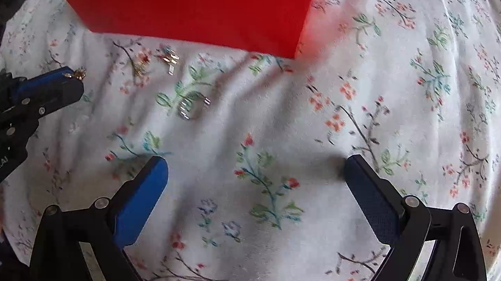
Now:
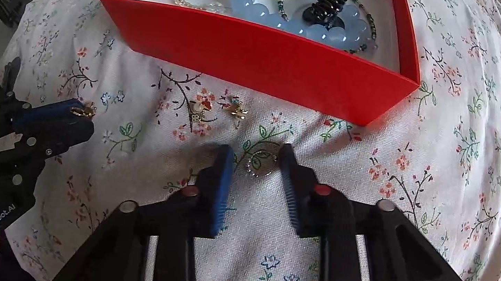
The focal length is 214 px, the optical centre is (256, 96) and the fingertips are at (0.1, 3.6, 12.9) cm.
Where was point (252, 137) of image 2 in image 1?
[183, 79]
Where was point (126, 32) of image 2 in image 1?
[84, 16]
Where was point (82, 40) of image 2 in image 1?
[53, 34]
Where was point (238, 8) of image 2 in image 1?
out of view
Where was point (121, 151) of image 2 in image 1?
[84, 115]
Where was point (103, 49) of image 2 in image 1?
[69, 37]
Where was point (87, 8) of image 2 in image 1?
[57, 8]
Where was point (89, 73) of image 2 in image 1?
[58, 57]
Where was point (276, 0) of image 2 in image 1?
out of view
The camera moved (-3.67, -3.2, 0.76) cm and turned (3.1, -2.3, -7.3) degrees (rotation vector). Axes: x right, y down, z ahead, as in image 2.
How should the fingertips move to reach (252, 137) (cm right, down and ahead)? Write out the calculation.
Same point in image 1: (183, 79)
Lens distortion: small
Corrected for the turn = (183, 79) rotated by (-3.1, 2.3, 7.3) degrees = (195, 82)
Shift in x = 195 - 252 = -57 px
Pixels from centre = 195 - 256 = -61 px
Depth = (focal length * move right - pixels from centre * move ahead) / shift = (214 * (-3.67) - (-61) * 0.76) / (-57) = (-785.38 - (-46.36)) / (-57) = -739.02 / (-57) = 13.0 cm
Right of the camera = (x - centre x) * depth / focal length = (252 - 256) * 13.0 / 214 = -0.2 cm
Down from the camera = (y - centre y) * depth / focal length = (137 - 96) * 13.0 / 214 = 2.5 cm
From the fingertips = (right, down, depth) - fingertips = (-0.2, 2.5, 13.0) - (0.1, 3.6, 12.9) = (-0.3, -1.1, 0.1) cm
Would the fingertips close on that exact spot? maybe
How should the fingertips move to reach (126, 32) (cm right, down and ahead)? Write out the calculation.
Same point in image 1: (84, 16)
Lens distortion: too large to triangulate
Estimated depth ≈ 12.2 cm
Right of the camera ≈ -8.9 cm
Down from the camera ≈ -4.4 cm
From the fingertips = (right, down, depth) - fingertips = (-8.9, -4.4, 12.2) - (0.1, 3.6, 12.9) = (-9.0, -8.0, -0.7) cm
Would the fingertips close on that exact spot? no
